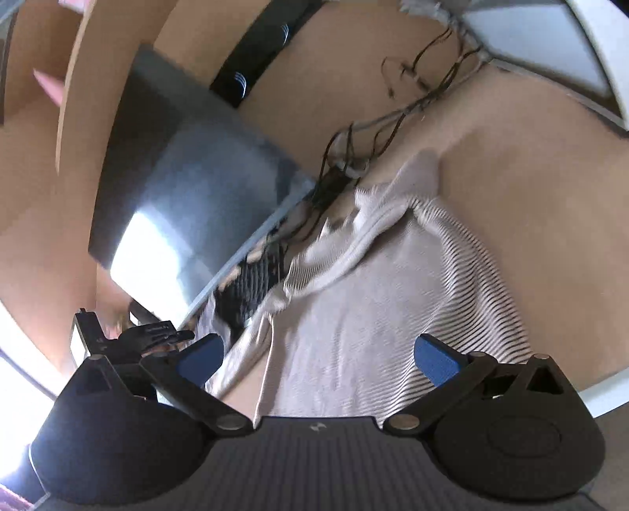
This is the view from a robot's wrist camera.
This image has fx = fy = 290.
viewer distance to the tan table near [530, 197]: 20.1 centimeters
point [346, 148] depth from viewpoint: 53.4 centimeters
farther from camera (point [389, 356] vs point [77, 299]): point [77, 299]
